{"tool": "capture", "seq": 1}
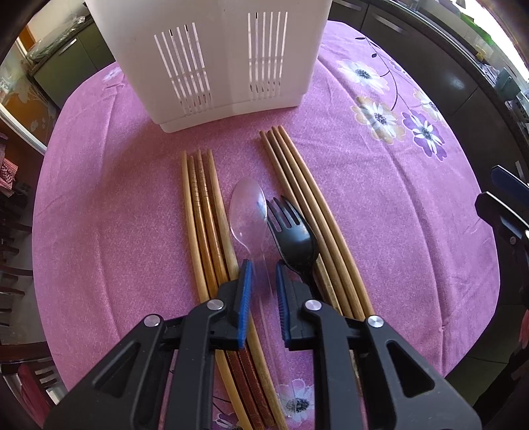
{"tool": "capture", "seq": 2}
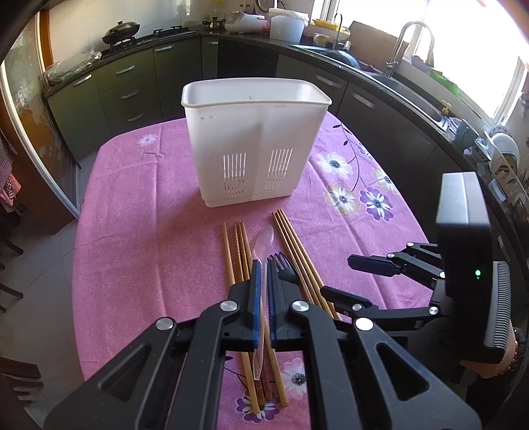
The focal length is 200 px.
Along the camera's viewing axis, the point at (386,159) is 661 mm out.
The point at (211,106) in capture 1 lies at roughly 139 mm from the camera.
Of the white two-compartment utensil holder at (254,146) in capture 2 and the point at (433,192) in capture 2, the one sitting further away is the point at (433,192) in capture 2.
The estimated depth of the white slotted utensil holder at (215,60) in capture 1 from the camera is 98 mm.
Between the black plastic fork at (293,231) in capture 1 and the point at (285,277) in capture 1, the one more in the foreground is the point at (285,277) in capture 1.
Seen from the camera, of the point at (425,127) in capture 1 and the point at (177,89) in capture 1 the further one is the point at (425,127) in capture 1.
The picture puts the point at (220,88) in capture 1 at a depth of 124 mm.
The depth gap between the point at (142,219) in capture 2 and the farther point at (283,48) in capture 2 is 449 mm.
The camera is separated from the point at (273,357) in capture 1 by 113 mm.
